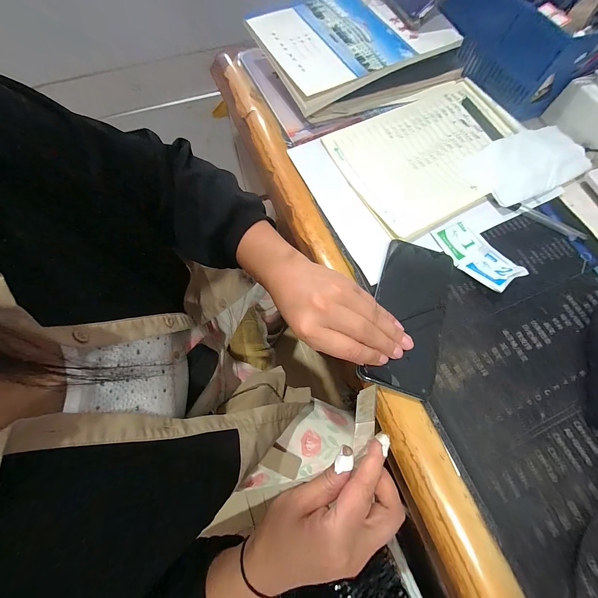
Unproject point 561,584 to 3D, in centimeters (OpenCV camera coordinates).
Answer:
(20.6, 22.5, 21.0)

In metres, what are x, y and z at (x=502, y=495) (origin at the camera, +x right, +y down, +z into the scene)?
(0.175, 0.169, 0.230)

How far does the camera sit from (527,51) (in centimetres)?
34.9

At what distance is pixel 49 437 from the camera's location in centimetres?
18.3

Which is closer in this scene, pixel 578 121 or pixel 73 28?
pixel 578 121

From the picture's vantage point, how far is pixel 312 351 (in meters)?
1.040

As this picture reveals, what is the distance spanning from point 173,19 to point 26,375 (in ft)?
2.811

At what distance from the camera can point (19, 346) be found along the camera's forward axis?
173 mm

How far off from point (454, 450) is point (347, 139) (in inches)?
14.69

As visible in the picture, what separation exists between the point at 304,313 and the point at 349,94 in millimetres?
335

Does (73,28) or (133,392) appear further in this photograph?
(73,28)

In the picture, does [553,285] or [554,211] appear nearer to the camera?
[553,285]

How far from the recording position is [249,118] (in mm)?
381

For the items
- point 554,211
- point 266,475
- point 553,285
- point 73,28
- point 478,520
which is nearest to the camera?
point 478,520

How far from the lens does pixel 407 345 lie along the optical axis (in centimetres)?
25.5

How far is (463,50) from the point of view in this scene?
398mm

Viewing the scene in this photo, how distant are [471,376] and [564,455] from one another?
0.097 meters

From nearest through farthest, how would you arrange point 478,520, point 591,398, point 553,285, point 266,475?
point 478,520
point 591,398
point 553,285
point 266,475

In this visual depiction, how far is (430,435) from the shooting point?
0.248m

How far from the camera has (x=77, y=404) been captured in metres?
0.205

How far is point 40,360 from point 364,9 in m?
0.566

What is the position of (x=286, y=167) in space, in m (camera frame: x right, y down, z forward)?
(-0.017, -0.171, 0.348)

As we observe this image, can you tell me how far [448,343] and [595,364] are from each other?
145 mm
